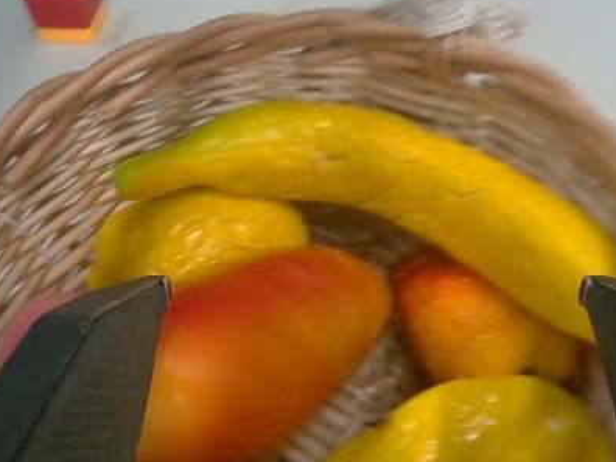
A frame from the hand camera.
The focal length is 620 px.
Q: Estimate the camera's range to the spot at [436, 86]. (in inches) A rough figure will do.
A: 8
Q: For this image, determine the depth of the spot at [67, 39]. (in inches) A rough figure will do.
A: 14
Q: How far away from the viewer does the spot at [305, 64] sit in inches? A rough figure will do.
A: 8
